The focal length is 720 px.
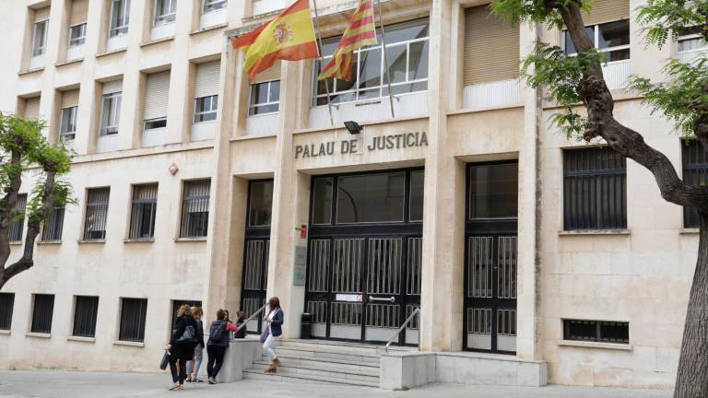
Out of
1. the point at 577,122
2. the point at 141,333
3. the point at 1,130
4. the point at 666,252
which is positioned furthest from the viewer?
the point at 141,333

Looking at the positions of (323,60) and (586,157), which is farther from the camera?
(323,60)

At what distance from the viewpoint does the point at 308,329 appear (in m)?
18.2

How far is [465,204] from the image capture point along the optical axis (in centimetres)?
1638

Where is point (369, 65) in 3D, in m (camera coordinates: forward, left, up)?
(18.61, -0.39, 3.45)

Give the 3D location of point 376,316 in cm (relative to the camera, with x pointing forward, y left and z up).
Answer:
(1730, -54, -283)

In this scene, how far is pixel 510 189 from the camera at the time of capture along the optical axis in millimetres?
16047

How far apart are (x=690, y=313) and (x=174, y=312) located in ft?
48.9

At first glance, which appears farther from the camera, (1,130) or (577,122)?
(1,130)

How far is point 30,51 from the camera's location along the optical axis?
26516mm

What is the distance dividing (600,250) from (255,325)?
30.7ft

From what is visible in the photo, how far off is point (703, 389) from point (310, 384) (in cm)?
851

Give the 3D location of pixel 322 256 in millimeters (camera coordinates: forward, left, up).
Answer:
(18516, 820, -1485)

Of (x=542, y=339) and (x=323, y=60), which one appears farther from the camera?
(x=323, y=60)

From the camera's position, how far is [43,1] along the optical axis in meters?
26.0

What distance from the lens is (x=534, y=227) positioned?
47.9ft

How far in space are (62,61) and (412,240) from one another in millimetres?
15273

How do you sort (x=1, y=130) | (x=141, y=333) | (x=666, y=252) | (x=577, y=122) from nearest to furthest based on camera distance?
(x=577, y=122)
(x=666, y=252)
(x=1, y=130)
(x=141, y=333)

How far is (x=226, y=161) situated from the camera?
1972 centimetres

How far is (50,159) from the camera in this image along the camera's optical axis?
17953mm

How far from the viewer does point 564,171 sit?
15.0 meters

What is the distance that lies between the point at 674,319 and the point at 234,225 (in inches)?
441

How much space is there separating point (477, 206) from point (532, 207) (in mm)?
1890
